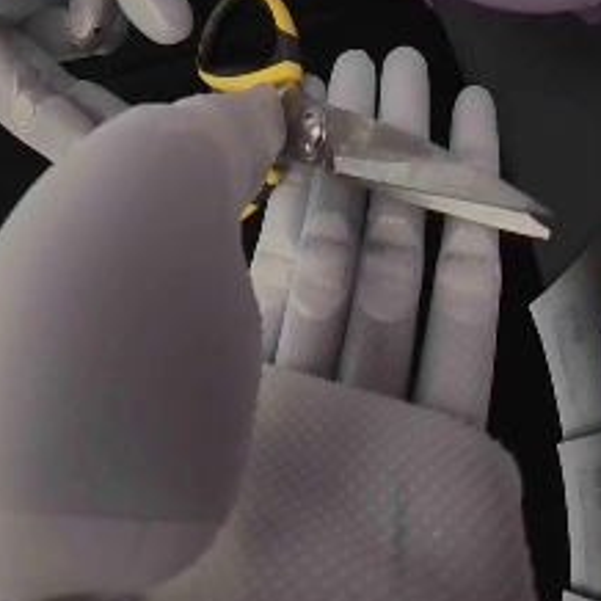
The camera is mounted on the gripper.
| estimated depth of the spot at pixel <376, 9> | 0.734 metres. |
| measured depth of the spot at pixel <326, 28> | 0.730 metres. |
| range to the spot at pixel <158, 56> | 0.735 metres. |
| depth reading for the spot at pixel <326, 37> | 0.724 metres. |
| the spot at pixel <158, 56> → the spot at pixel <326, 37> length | 0.395 metres. |
